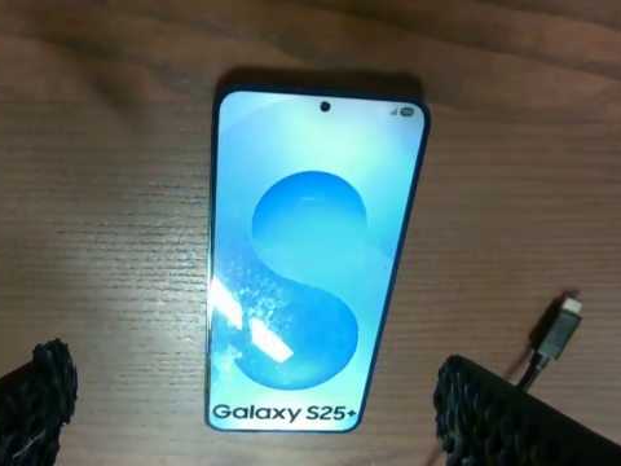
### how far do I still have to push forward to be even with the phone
7.3 centimetres

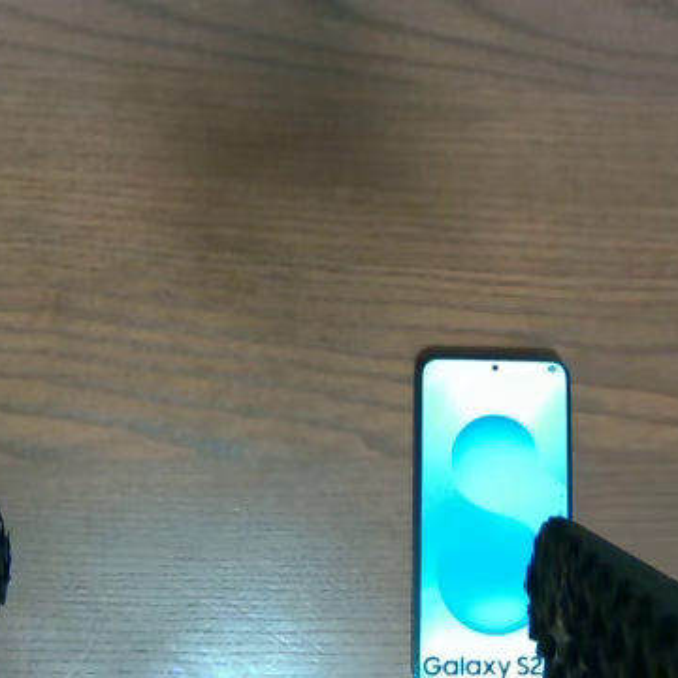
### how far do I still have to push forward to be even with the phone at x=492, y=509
15.2 centimetres

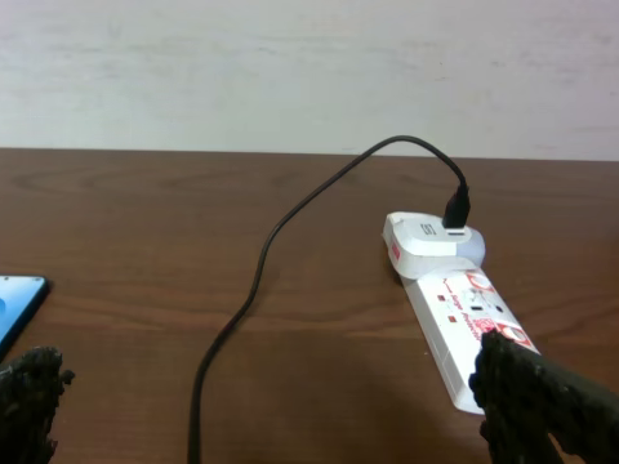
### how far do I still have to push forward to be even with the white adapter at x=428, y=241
22.2 centimetres

